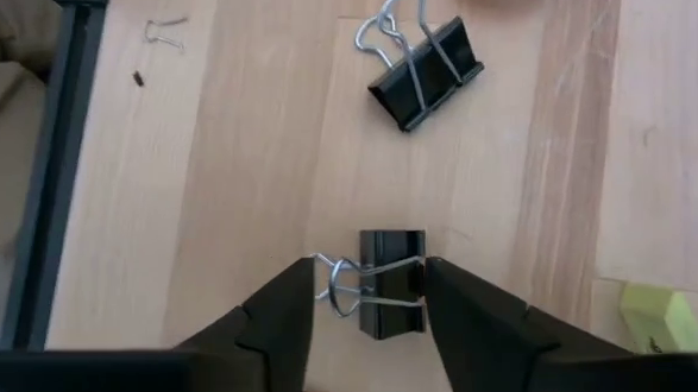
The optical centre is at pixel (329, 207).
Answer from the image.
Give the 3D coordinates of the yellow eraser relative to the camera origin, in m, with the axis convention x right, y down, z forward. [0.092, 0.030, 0.108]
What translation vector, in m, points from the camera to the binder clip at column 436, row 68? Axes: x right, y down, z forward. [0.034, -0.044, 0.123]
